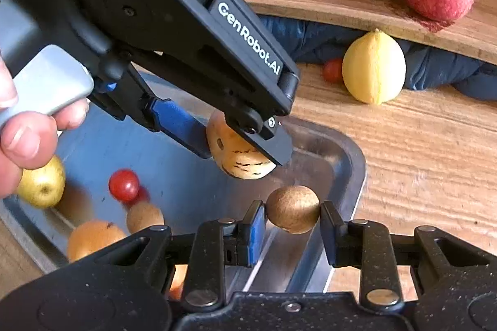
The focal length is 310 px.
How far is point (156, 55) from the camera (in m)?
0.097
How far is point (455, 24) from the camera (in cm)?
25.1
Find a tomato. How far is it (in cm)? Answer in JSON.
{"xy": [125, 182], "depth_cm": 20.0}
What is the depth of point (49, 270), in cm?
15.2
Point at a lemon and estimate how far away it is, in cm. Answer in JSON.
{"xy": [375, 63], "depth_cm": 23.7}
